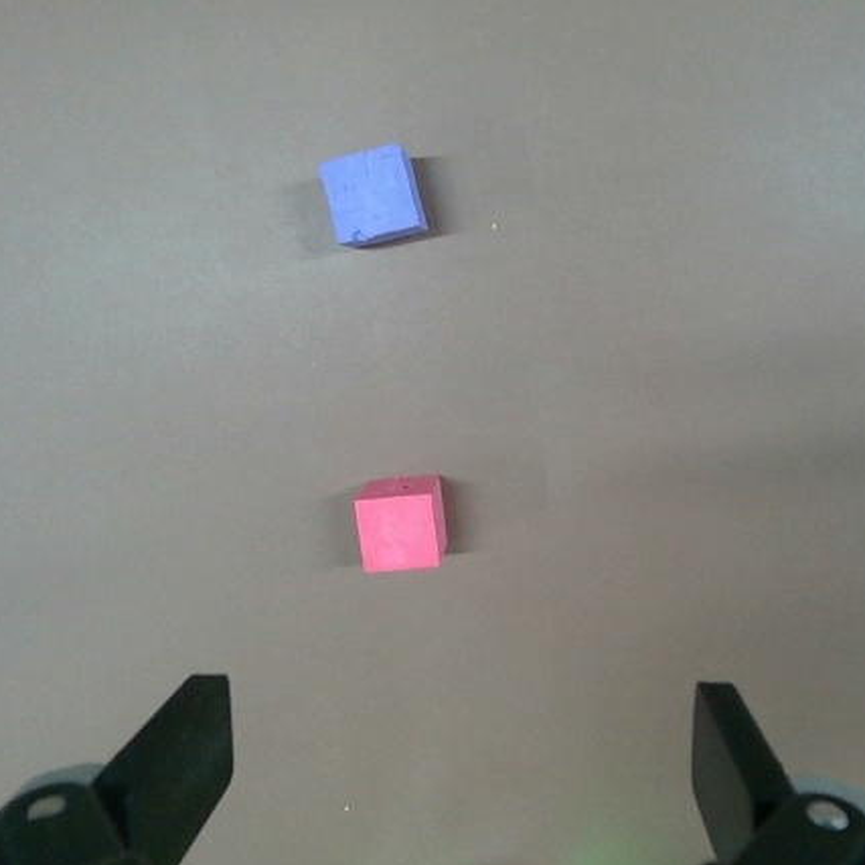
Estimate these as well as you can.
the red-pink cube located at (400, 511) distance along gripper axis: 439 millimeters
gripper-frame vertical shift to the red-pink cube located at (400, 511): 39 millimeters down
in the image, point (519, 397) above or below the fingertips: above
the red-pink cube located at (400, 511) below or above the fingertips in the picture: above
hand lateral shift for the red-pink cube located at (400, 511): 77 millimeters left
